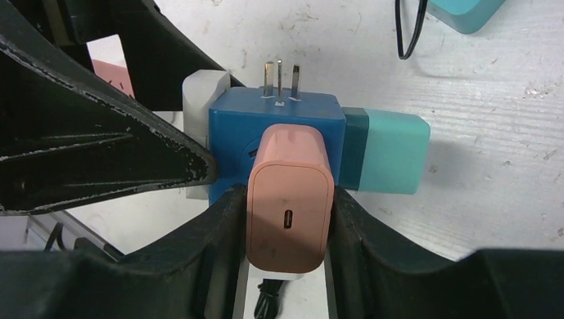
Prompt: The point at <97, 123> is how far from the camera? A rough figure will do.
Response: 13 centimetres.

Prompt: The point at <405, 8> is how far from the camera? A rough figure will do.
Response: 25 centimetres.

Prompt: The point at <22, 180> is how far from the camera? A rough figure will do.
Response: 14 centimetres.

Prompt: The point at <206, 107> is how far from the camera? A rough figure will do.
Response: 16 centimetres.

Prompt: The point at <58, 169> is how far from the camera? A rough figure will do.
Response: 14 centimetres.

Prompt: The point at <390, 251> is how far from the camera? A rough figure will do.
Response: 8 centimetres.

